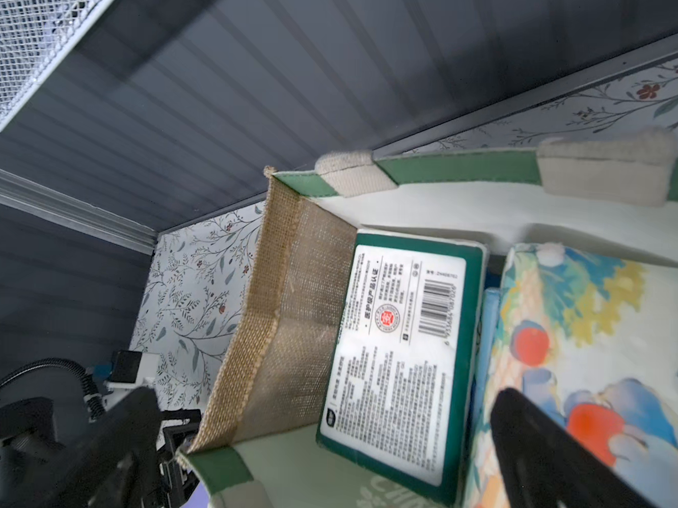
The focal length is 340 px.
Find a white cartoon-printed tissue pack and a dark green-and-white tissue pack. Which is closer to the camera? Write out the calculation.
White cartoon-printed tissue pack: at (621, 336), depth ~ 14.7 cm
Dark green-and-white tissue pack: at (405, 362), depth ~ 21.3 cm
Comparison: 14.7 < 21.3
Answer: white cartoon-printed tissue pack
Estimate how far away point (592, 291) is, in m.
0.16
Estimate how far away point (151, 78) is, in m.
0.42
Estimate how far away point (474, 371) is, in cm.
20.2
